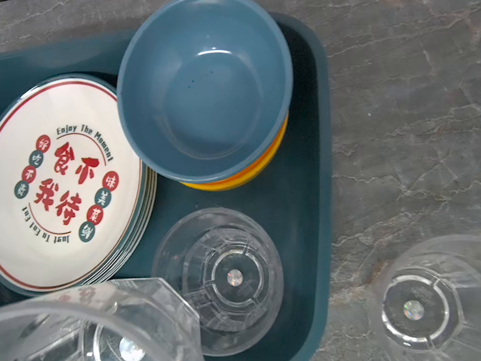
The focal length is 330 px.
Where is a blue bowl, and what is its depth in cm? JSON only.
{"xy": [205, 69], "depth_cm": 24.6}
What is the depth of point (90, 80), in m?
0.309
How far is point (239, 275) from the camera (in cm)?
28.2
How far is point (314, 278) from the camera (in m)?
0.210
